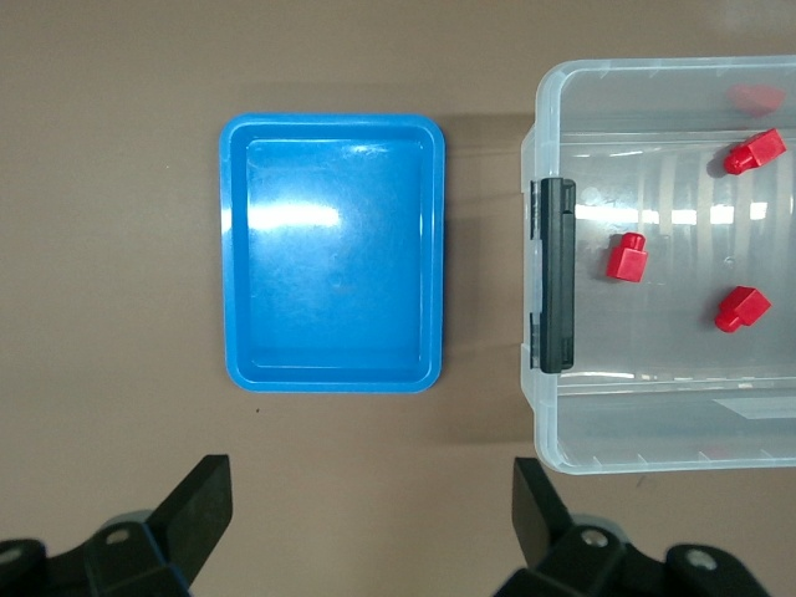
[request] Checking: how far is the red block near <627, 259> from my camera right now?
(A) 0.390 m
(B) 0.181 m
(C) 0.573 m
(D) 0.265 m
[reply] C
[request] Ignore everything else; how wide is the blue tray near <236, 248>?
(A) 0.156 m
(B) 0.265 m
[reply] B
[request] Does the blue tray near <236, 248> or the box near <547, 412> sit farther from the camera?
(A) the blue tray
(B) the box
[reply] A
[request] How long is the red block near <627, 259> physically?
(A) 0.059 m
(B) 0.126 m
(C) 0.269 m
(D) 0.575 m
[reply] A
